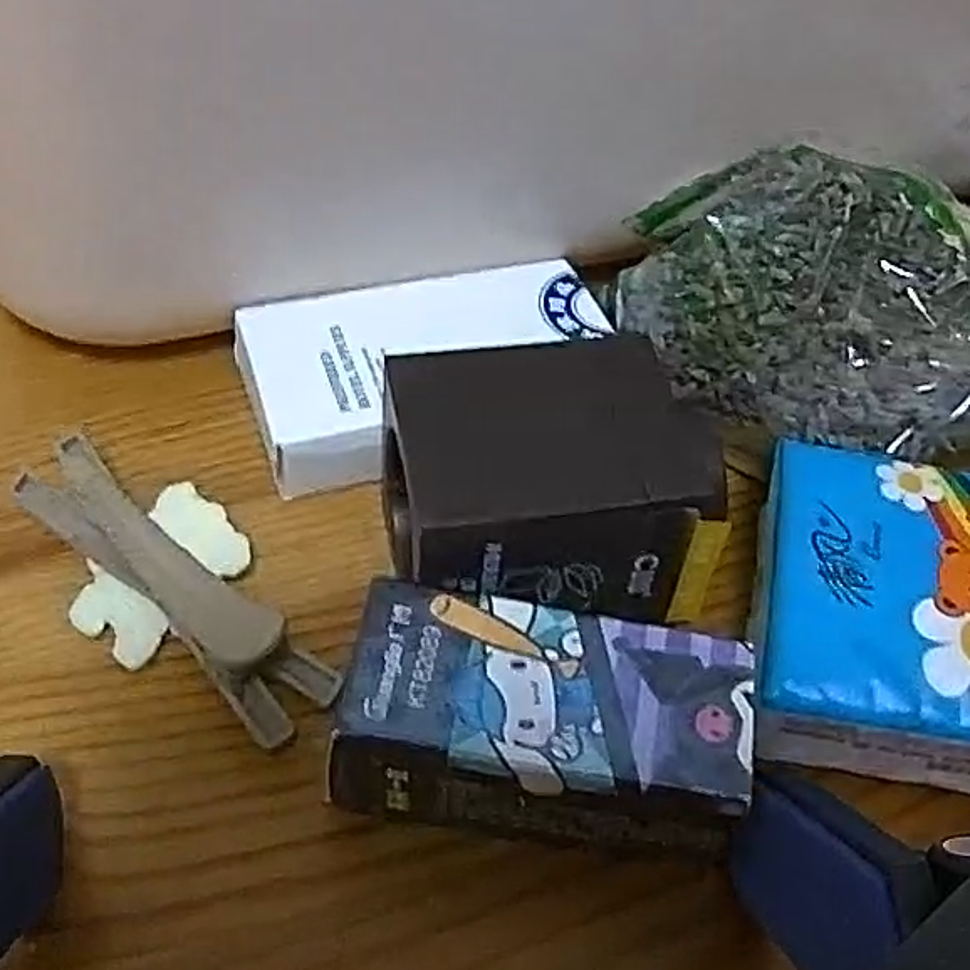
Operator: Pulling the white box at <311, 354> toward the side edge of the photo it's farthest from: right or left?
Robot: Right
Operator: Turn this picture through a full turn: is the white box at <311, 354> then on the left or right of it?
Robot: Left
